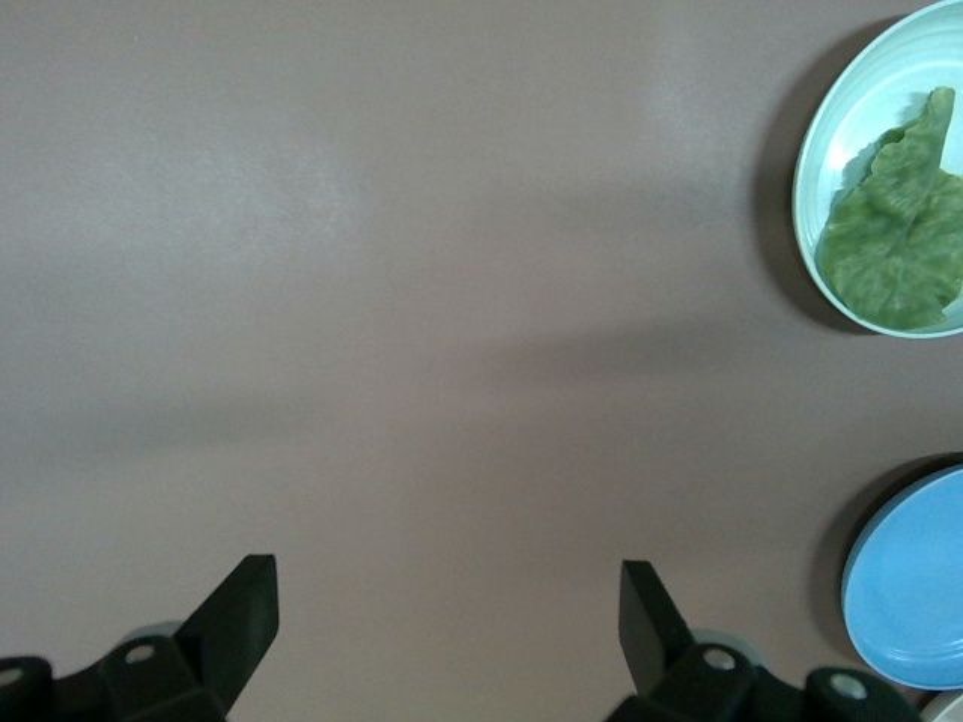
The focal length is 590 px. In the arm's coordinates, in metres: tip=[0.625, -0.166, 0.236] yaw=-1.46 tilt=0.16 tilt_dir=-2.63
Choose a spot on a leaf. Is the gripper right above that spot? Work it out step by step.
Leaf: pixel (891, 247)
Going straight down, the gripper lands at: (449, 380)
Offset right in the image ≈ 0.288 m
Offset up in the image ≈ 0.084 m
Image right, in the arm's axes = (cos(yaw), sin(yaw)) = (cos(-1.46), sin(-1.46)) = (0.111, -0.994)
Image up, in the arm's axes = (-sin(yaw), cos(yaw)) = (0.994, 0.111)
Move = offset right × image right + offset up × image up = 0.288 × (0.111, -0.994) + 0.084 × (0.994, 0.111) = (0.115, -0.277) m
Goal = tip + move = (0.625, -0.166) + (0.115, -0.277) = (0.740, -0.443) m
Length of the move = √(0.115² + (-0.277)²) = 0.300 m
Lined up (within 0.02 m)? 0.300 ≥ 0.02, so no
